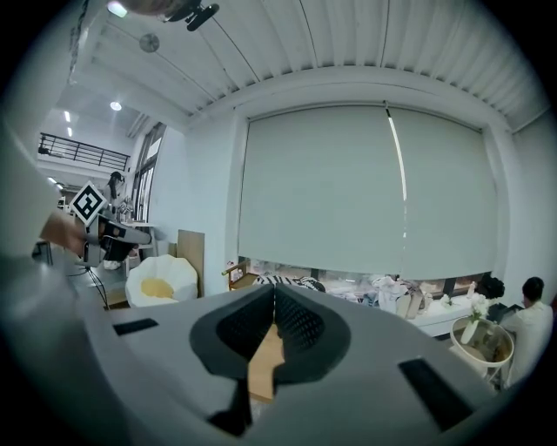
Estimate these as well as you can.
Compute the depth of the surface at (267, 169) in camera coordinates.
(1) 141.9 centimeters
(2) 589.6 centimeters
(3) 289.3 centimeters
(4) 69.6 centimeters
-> 1
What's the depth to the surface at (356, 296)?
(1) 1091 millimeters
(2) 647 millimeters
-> 1
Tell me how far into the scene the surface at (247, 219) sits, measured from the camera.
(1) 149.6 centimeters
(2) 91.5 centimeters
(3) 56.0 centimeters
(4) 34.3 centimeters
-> 1
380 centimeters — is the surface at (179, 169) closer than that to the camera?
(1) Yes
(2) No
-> 1
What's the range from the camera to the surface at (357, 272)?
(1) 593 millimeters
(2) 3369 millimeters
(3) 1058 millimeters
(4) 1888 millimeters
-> 3
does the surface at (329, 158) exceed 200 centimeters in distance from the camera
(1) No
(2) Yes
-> 1
